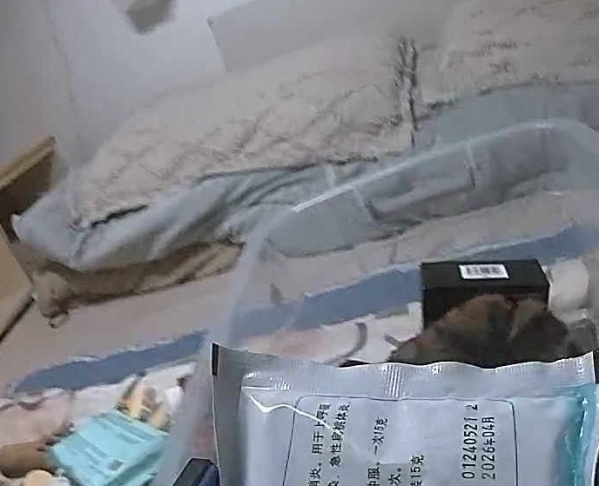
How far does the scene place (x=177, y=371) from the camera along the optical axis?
641 millimetres

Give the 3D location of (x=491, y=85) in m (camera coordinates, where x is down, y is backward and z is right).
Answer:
(-0.249, -0.764, 0.281)

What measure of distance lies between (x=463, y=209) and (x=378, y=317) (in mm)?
192

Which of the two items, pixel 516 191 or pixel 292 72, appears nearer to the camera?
pixel 516 191

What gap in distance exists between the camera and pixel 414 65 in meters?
0.953

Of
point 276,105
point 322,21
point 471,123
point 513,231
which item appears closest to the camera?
point 513,231

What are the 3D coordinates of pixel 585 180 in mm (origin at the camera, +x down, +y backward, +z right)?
(-49, -332, 193)

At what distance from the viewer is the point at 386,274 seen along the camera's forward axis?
2.141 feet

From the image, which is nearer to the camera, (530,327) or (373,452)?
(373,452)

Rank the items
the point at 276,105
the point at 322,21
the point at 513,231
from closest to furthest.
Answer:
the point at 513,231 → the point at 276,105 → the point at 322,21

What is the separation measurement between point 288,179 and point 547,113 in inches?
16.02

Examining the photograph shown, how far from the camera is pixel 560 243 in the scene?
573 millimetres

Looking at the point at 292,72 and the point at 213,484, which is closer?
the point at 213,484

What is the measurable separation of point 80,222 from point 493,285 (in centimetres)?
84.7

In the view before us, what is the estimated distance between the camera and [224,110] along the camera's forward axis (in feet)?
3.159

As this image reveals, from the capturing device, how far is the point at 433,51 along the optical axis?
2.930 ft

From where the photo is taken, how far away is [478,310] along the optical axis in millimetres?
283

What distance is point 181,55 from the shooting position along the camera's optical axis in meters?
1.260

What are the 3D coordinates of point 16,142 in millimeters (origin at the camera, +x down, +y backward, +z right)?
(-324, -1435, -852)

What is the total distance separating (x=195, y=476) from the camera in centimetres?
10.1

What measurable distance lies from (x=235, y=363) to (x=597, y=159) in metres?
0.269

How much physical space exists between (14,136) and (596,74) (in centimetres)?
148.0

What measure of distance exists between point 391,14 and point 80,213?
30.68 inches
